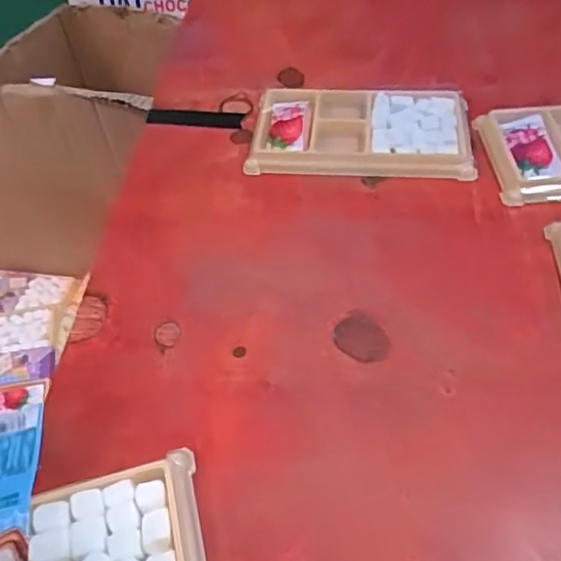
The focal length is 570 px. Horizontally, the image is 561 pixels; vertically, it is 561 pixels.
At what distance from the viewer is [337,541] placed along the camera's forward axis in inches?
8.53

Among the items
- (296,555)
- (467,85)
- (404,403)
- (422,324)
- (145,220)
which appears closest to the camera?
(296,555)

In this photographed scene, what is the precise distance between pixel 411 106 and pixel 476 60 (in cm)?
8.1

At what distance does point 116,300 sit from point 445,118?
0.233 meters

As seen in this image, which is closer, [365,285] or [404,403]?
[404,403]

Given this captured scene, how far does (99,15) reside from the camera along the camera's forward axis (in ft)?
4.696

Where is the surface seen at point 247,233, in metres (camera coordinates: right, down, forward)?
(-0.019, -0.026, 0.324)

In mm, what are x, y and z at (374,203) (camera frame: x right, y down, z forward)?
(55, -45, 335)

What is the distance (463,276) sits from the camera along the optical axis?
0.293 meters

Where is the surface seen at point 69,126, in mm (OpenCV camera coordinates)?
(-214, -156, 580)

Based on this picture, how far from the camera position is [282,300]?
291 mm

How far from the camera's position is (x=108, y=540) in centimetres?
21.1

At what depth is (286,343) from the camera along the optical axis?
10.83 inches

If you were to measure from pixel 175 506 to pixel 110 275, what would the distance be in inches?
5.30

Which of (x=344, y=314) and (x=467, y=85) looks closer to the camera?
(x=344, y=314)

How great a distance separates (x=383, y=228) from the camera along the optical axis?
1.048 feet

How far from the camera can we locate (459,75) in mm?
415

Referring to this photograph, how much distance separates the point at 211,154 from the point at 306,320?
146 millimetres

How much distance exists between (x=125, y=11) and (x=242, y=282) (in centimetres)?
134.8

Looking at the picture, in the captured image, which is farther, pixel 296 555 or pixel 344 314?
pixel 344 314

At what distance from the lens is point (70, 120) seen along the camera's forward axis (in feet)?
1.873

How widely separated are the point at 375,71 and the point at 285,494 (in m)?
0.320

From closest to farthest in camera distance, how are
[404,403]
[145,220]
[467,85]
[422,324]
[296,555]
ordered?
[296,555] < [404,403] < [422,324] < [145,220] < [467,85]
